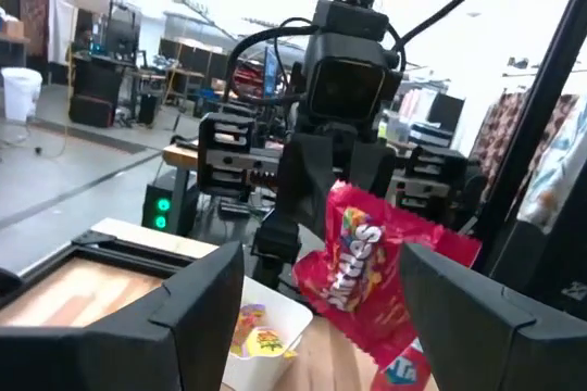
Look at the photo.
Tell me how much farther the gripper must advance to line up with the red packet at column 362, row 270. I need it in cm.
4.2 cm
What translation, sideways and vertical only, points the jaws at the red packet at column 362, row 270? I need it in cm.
2.1 cm to the right, then 2.9 cm down
